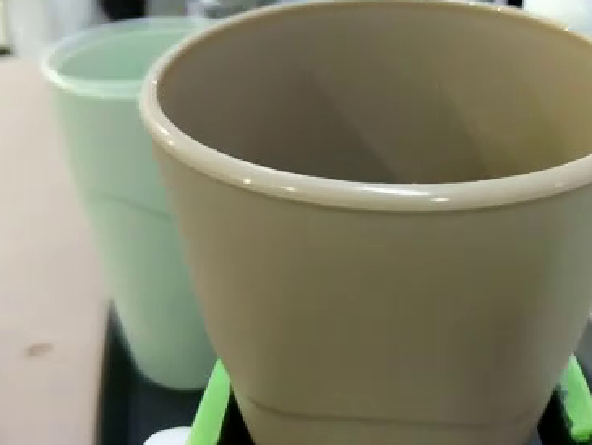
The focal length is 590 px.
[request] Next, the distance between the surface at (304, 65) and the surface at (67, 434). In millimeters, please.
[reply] 232 mm
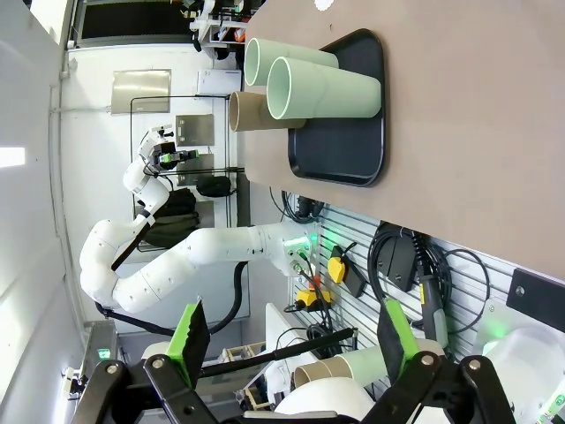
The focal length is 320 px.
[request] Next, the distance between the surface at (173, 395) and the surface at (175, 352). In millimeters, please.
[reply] 22 mm
